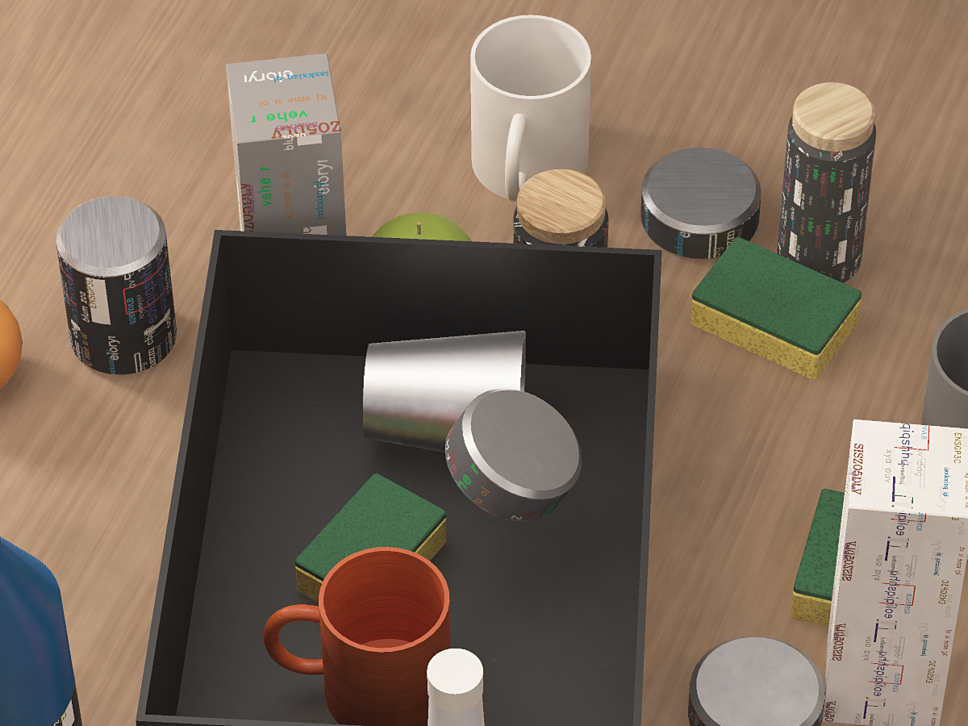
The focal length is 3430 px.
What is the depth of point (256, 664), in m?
2.212
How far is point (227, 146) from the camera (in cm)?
252.1
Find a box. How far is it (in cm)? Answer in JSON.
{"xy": [286, 146], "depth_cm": 226.9}
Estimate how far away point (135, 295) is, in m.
2.315
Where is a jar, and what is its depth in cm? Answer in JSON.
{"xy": [828, 179], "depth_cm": 233.7}
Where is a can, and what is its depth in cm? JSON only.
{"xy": [513, 455], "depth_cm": 219.2}
